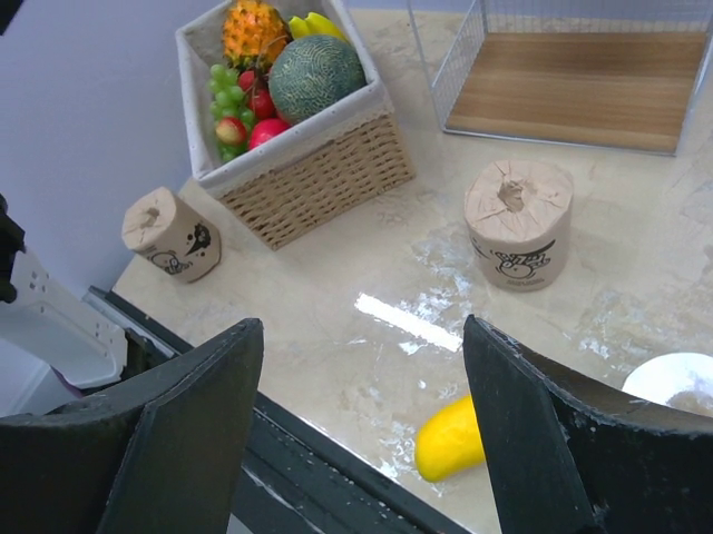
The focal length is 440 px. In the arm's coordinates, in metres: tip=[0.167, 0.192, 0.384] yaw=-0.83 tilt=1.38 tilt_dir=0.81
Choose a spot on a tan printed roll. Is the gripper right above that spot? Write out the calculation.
Tan printed roll: pixel (518, 200)
Spot straight below the gripper: (490, 448)
Gap right in the picture ≈ 0.070 m
Gap up in the picture ≈ 0.215 m
Picture right, in the arm's axes = (cos(yaw), sin(yaw)) = (cos(-0.83), sin(-0.83)) = (0.675, -0.738)
Picture up, in the arm's axes = (-sin(yaw), cos(yaw)) = (0.738, 0.675)
Move = gap right × picture right + gap up × picture up = 0.070 × (0.675, -0.738) + 0.215 × (0.738, 0.675) = (0.206, 0.093) m
New position = tip + move = (0.167, 0.192) + (0.206, 0.093) = (0.373, 0.285) m
Distance to move = √(0.206² + 0.093²) = 0.226 m
Lined up (within 0.02 m)? 0.226 ≥ 0.02, so no
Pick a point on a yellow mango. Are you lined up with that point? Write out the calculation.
Yellow mango: pixel (449, 445)
Spot straight below the gripper: (490, 448)
Gap right in the picture ≈ -0.033 m
Gap up in the picture ≈ -0.001 m
Picture right, in the arm's axes = (cos(yaw), sin(yaw)) = (cos(-0.83), sin(-0.83)) = (0.675, -0.738)
Picture up, in the arm's axes = (-sin(yaw), cos(yaw)) = (0.738, 0.675)
Move = gap right × picture right + gap up × picture up = -0.033 × (0.675, -0.738) + (-0.001) × (0.738, 0.675) = (-0.023, 0.024) m
New position = tip + move = (0.167, 0.192) + (-0.023, 0.024) = (0.144, 0.216) m
Distance to move = √((-0.023)² + 0.024²) = 0.033 m
Lined up (within 0.02 m)? 0.033 ≥ 0.02, so no
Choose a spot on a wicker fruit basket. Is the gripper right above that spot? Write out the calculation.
Wicker fruit basket: pixel (342, 156)
Spot straight below the gripper: (490, 448)
Gap right in the picture ≈ -0.126 m
Gap up in the picture ≈ 0.343 m
Picture right, in the arm's axes = (cos(yaw), sin(yaw)) = (cos(-0.83), sin(-0.83)) = (0.675, -0.738)
Picture up, in the arm's axes = (-sin(yaw), cos(yaw)) = (0.738, 0.675)
Move = gap right × picture right + gap up × picture up = -0.126 × (0.675, -0.738) + 0.343 × (0.738, 0.675) = (0.168, 0.325) m
New position = tip + move = (0.167, 0.192) + (0.168, 0.325) = (0.335, 0.517) m
Distance to move = √(0.168² + 0.325²) = 0.366 m
Lined up (within 0.02 m)? 0.366 ≥ 0.02, so no
